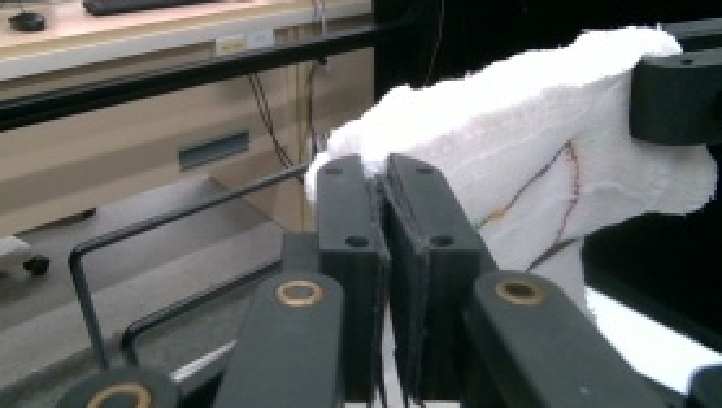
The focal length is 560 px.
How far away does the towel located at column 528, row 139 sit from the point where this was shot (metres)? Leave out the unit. 0.15
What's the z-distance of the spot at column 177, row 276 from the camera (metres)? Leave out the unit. 1.59
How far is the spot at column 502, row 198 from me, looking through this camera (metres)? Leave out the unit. 0.16
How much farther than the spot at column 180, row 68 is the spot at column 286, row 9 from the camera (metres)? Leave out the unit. 0.45
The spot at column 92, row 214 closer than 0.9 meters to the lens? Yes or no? No.
